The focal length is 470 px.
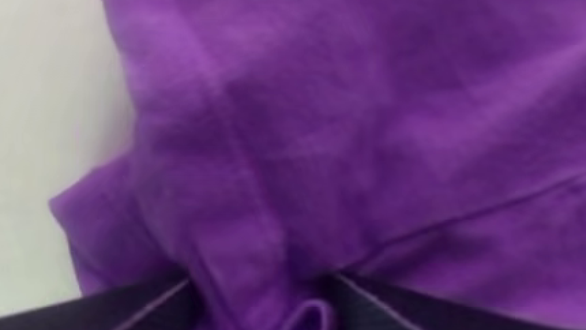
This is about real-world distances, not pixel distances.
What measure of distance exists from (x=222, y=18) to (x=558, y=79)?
91 mm

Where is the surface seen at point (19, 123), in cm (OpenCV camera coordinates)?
(-8.3, -1.3, 12.6)

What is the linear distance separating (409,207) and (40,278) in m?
0.108

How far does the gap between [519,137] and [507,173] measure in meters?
0.010

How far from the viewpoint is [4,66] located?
126 mm

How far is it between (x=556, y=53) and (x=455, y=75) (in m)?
0.033

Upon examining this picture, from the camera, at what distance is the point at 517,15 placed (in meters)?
0.117

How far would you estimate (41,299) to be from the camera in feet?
0.410

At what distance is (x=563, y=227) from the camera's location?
115mm

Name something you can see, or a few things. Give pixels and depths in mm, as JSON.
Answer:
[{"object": "t-shirt", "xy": [461, 85], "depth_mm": 117}]

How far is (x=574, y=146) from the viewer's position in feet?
0.380

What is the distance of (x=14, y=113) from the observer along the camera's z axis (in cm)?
12.6

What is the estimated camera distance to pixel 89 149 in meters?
0.125

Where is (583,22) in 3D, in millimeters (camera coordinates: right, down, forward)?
(87, -41, 115)

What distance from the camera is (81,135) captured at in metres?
0.125
